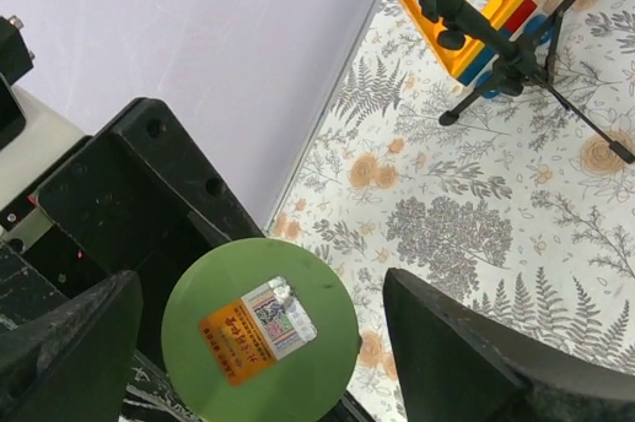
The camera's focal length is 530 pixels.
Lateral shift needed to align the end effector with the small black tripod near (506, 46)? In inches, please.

8.1 inches to the right

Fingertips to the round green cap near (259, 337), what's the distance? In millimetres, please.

21 millimetres

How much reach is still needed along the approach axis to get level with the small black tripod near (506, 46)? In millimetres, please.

318 millimetres

